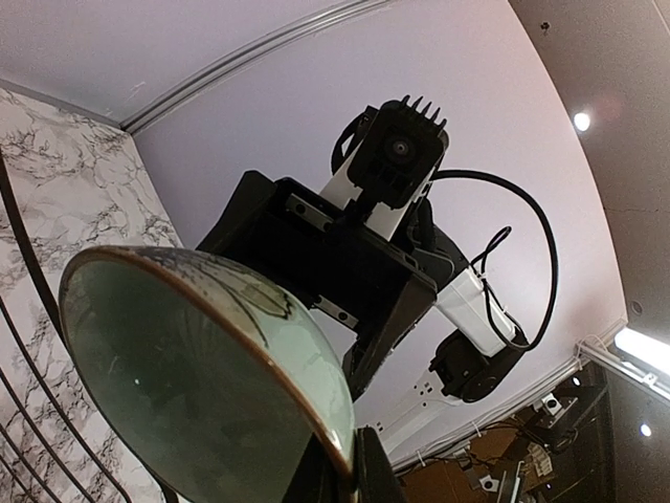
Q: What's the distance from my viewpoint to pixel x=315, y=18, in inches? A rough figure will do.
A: Roughly 25 in.
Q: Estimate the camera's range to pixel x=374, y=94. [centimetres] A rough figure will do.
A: Roughly 68 cm.
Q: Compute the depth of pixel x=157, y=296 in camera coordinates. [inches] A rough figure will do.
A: Roughly 5 in.
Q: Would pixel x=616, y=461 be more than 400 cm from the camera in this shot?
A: No.
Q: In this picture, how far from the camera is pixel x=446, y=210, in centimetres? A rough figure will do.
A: Roughly 72 cm.
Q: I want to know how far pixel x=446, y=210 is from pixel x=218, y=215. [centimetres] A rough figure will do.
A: Roughly 47 cm.
